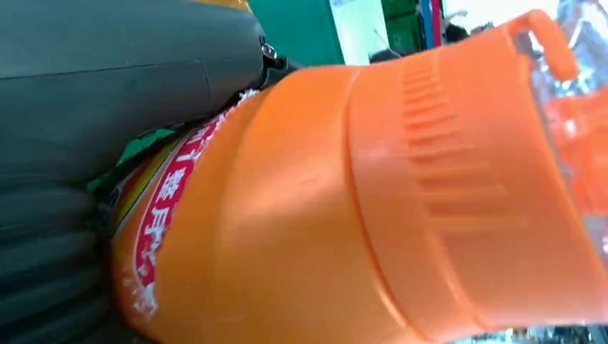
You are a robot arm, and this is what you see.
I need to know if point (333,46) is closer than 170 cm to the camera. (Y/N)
Y
